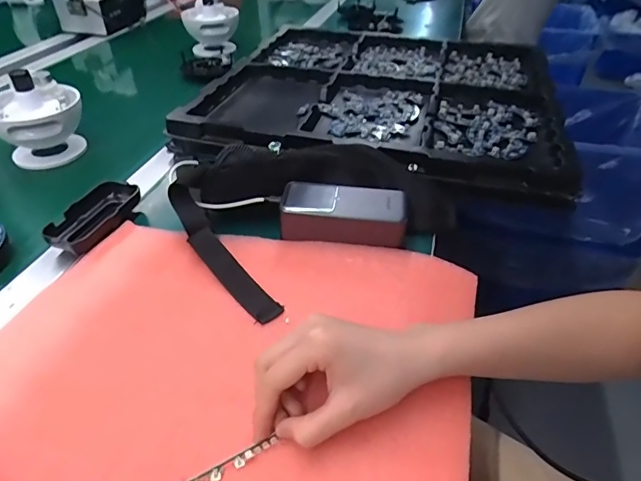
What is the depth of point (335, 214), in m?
0.46
